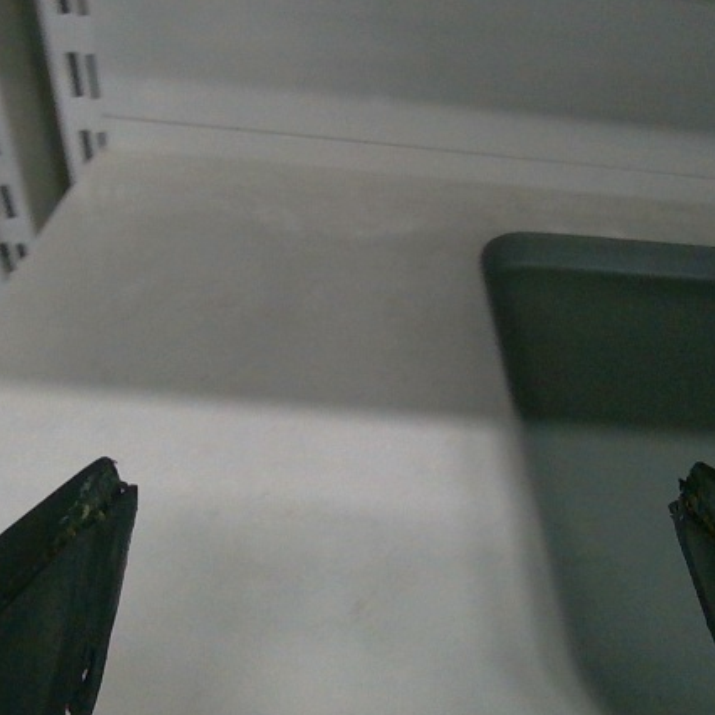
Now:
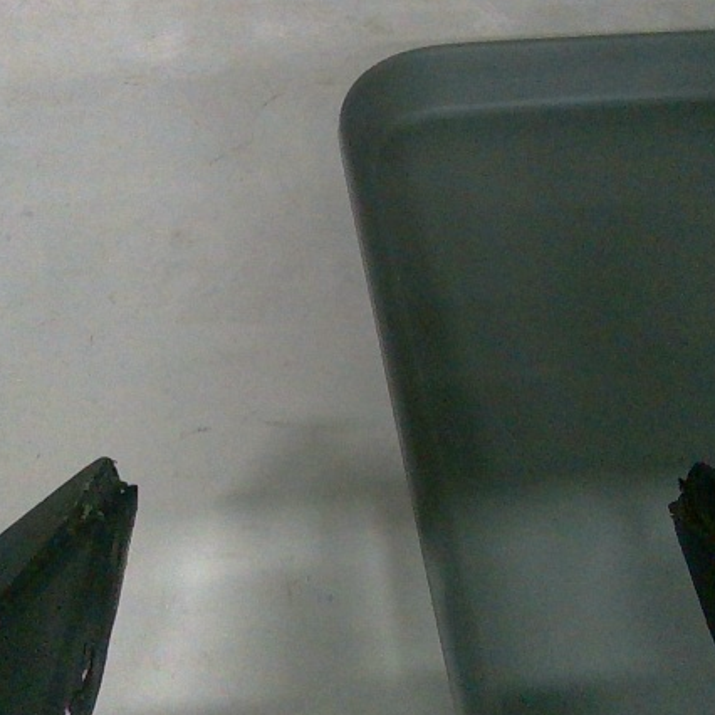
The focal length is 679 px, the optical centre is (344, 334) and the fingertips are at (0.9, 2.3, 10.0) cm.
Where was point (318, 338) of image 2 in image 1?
[459, 352]
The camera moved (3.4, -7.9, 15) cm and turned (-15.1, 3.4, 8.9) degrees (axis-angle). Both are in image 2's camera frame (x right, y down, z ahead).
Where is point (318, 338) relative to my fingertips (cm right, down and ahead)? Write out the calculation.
Match in image 1: (459, 352)
Lens distortion: small
With the camera's turn undone = (459, 352) rotated by (15.1, -3.4, -8.9) degrees = (408, 156)
Parallax in y = 156 − 338 = -182 px
Pixels from centre = 156 − 334 = -178 px
Depth = (focal length × move down − pixels from centre × move ahead) ÷ parallax = (679 × (-7.9) − (-178) × 15) ÷ (-182) = (-5364.1 − (-2670)) ÷ (-182) = -2694.1 ÷ (-182) = 14.8 cm
Right of the camera = (x − centre x) × depth ÷ focal length = (318 − 344) × 14.8 ÷ 679 = -0.6 cm
Down from the camera = (y − centre y) × depth ÷ focal length = (338 − 334) × 14.8 ÷ 679 = 0.1 cm
Offset = (right, down, depth) − fingertips = (-0.6, 0.1, 14.8) − (0.9, 2.3, 10.0) = (-1.5, -2.2, 4.8) cm
If I closed now, would that point be between the fingertips? no
